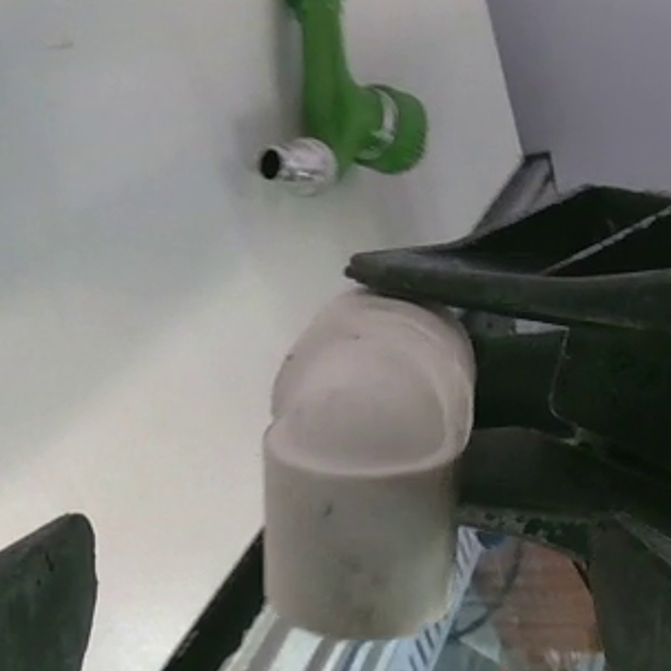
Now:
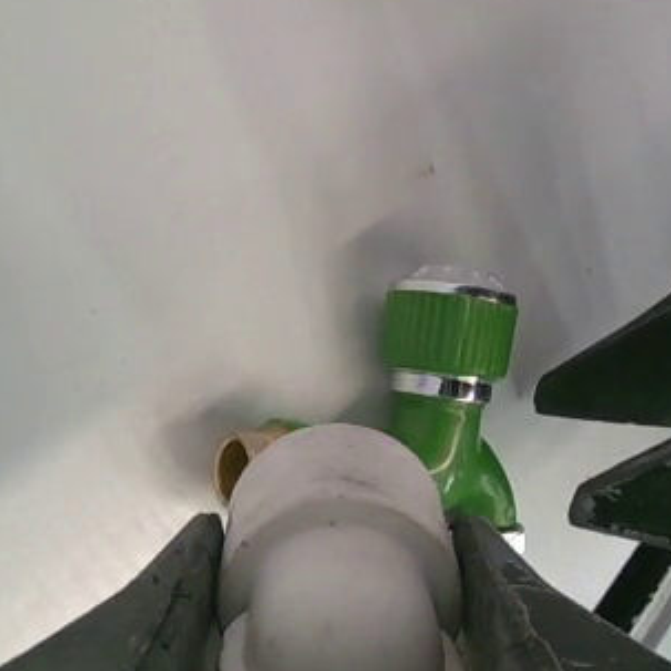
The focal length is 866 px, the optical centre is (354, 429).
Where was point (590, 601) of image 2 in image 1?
[249, 528]
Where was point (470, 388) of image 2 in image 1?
moved
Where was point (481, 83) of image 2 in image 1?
out of view
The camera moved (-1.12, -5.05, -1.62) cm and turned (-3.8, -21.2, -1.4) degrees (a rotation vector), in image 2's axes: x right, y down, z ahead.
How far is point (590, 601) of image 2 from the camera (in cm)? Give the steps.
In image 1: (249, 528)
Lens distortion: small
Without the rotation = (249, 528) rotated by (3.8, 21.2, 1.4) degrees = (573, 473)
Disparity in y = 473 - 601 = -128 px
Pixels from centre = 473 - 429 = 44 px
Depth = (focal length · move down - pixels from centre · move ahead) / disparity = (866 · (-5.05) - 44 · (-1.62)) / (-128) = (-4373.3 - (-71.28)) / (-128) = -4302.02 / (-128) = 33.6 cm
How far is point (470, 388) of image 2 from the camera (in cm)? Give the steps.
In image 1: it moved, so can't triangulate
Estimated depth ≈ 24.1 cm
